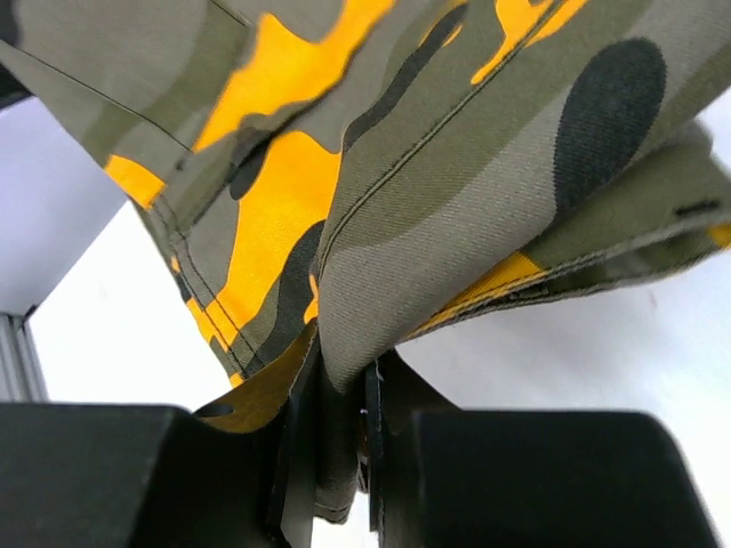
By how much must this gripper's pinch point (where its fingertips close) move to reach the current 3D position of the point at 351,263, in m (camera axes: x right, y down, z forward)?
(0.003, -0.020, -0.052)

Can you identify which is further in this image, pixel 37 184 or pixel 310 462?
pixel 37 184

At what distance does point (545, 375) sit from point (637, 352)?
0.189 ft

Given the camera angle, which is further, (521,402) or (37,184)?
(37,184)

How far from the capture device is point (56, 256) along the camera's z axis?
62.8 centimetres

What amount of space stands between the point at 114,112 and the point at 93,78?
0.021 m

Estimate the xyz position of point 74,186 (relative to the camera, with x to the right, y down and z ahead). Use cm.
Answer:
(-38.0, -12.3, 57.8)

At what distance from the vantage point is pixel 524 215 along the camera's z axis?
0.087 metres

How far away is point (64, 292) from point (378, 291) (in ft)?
2.108

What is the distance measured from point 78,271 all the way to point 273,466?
0.647 meters

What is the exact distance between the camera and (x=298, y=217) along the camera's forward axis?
168 millimetres

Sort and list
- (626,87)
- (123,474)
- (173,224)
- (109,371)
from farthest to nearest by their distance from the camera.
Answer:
(109,371)
(173,224)
(626,87)
(123,474)

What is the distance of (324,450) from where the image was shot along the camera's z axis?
10.9 centimetres

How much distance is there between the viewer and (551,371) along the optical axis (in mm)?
299

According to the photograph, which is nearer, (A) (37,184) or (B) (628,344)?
(B) (628,344)

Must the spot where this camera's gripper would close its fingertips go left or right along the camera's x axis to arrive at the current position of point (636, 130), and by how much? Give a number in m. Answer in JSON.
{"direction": "right", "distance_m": 0.055}

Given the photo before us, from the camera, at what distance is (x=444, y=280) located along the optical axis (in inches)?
3.62

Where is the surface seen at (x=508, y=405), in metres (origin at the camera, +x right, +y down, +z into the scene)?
(0.098, 0.085, 0.305)

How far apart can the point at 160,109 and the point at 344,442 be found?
0.209m

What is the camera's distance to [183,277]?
0.195 m

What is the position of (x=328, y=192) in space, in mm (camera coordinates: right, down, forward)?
(-14, -33, 167)

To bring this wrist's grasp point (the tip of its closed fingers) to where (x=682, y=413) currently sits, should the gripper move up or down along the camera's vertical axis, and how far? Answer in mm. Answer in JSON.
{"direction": "down", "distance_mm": 62}

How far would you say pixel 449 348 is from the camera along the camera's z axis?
33.4cm

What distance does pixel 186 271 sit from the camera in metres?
0.194

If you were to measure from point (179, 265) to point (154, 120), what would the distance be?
0.299 feet

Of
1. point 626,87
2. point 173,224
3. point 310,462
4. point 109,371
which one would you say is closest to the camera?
point 626,87

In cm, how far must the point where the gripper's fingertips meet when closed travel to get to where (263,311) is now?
3.4
